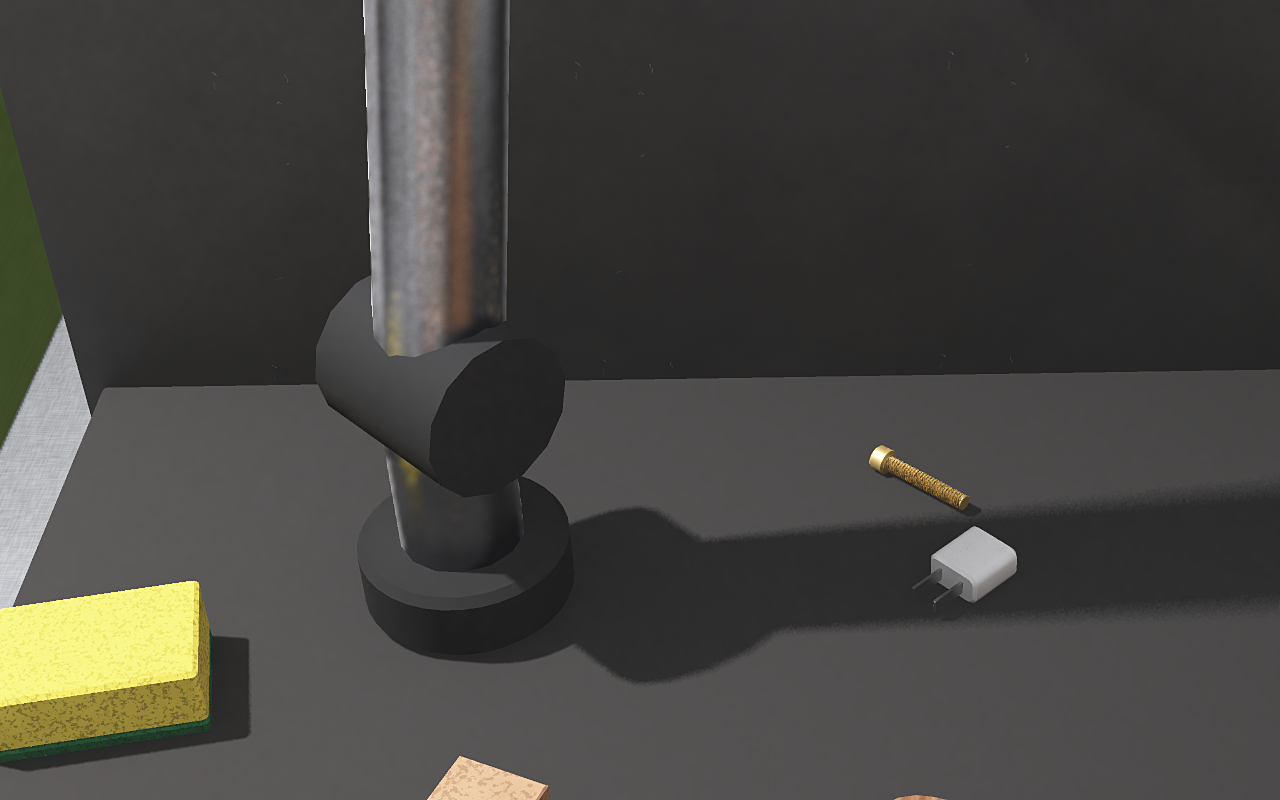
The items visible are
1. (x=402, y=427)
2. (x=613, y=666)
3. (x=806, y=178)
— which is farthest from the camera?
(x=806, y=178)

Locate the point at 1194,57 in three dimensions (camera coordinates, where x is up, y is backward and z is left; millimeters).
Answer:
(158, -1004, -256)

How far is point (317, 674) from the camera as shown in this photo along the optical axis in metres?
0.98

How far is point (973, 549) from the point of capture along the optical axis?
0.99 meters

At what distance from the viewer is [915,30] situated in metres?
1.00

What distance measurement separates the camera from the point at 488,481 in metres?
0.93

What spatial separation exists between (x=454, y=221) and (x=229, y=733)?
0.26 metres

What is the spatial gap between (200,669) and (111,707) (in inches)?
1.60

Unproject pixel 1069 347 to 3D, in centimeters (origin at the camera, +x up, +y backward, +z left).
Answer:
(2.7, -110.8, -21.9)

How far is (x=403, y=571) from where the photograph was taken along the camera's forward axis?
976 mm

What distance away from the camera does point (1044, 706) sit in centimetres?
93.3

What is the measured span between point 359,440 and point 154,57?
0.22m

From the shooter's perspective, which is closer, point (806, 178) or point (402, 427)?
point (402, 427)

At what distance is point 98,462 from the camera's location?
1110 millimetres

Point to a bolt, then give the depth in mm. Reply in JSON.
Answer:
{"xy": [916, 477], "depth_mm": 1047}

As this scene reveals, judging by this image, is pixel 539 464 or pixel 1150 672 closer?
pixel 1150 672

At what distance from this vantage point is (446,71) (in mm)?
836

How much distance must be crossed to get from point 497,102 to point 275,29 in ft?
0.69
